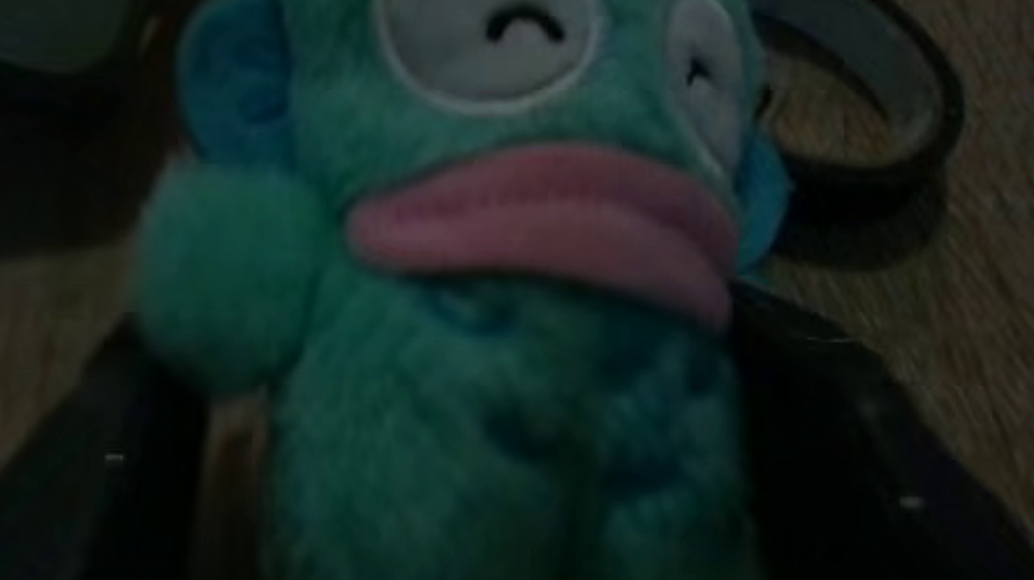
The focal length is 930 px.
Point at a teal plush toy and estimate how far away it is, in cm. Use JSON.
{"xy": [475, 195], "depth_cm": 8.5}
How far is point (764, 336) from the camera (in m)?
0.089
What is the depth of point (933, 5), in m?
0.157
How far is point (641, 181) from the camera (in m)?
0.084
